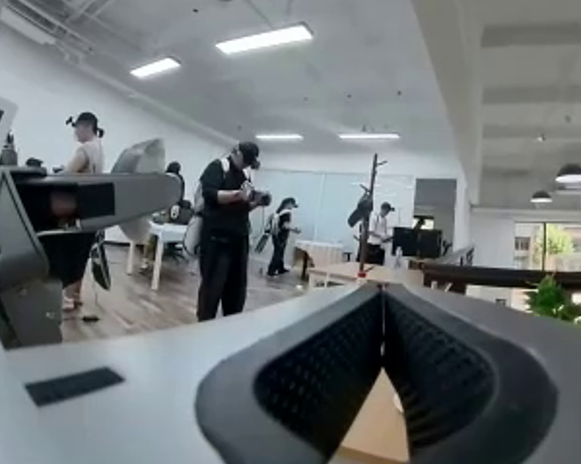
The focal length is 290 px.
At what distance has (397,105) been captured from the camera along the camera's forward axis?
508.5 cm

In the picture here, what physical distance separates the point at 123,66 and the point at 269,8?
10.798 ft

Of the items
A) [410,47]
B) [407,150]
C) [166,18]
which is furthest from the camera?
[407,150]

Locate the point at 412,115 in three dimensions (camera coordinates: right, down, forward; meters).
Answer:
(2.485, -2.367, 5.371)

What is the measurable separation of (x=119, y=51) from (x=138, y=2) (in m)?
1.545

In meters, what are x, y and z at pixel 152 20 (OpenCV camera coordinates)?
(-2.347, -2.991, 3.787)

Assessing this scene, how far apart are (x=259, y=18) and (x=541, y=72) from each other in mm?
4240

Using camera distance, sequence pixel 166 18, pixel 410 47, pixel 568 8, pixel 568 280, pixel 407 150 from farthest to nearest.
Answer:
pixel 407 150 → pixel 166 18 → pixel 410 47 → pixel 568 8 → pixel 568 280

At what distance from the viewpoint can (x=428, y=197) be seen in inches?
222.64

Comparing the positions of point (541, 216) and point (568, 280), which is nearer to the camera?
point (568, 280)

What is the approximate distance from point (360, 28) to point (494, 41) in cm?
179.0

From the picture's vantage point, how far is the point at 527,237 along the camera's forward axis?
549.4cm

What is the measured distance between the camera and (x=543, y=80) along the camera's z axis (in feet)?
9.607

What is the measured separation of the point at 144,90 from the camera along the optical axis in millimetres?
5211

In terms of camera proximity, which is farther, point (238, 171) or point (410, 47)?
point (410, 47)

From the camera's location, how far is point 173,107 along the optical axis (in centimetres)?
574.1

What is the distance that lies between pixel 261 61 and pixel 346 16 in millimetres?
1972

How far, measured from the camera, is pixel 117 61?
15.397 feet

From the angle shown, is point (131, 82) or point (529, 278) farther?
point (131, 82)

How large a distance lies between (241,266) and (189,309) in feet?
3.604

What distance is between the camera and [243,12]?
10.761ft

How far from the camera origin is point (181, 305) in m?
3.527

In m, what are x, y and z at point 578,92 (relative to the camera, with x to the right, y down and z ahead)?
(4.479, -1.967, 2.800)
